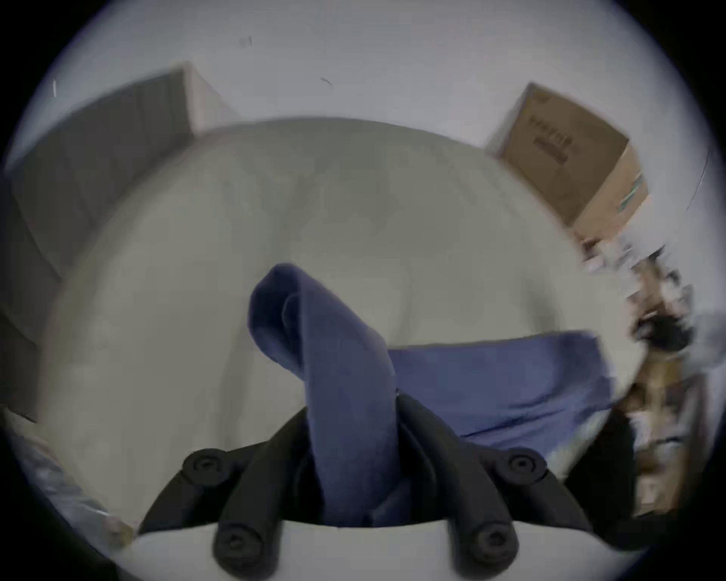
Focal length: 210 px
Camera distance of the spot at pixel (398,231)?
30.9 centimeters.
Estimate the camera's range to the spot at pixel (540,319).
27.7 centimeters.
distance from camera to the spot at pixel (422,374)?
19.8 centimeters.
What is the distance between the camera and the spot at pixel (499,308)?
26.8 centimeters.
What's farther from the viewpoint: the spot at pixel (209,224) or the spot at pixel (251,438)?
The spot at pixel (209,224).
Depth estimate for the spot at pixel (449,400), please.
18.3 centimeters.
